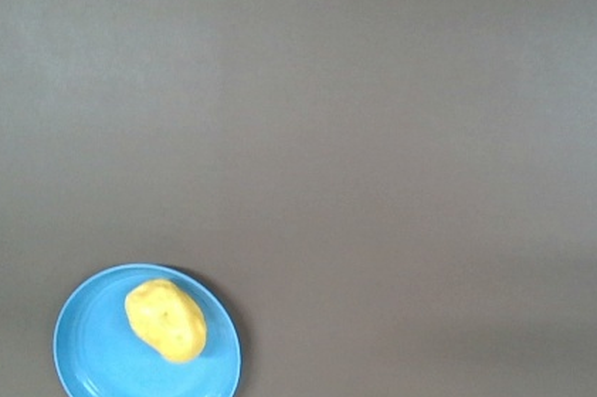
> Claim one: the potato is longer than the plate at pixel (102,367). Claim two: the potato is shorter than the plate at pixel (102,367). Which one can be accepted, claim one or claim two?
claim two
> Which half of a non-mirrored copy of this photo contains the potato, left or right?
left
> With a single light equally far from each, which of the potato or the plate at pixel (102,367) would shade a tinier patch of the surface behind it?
the potato
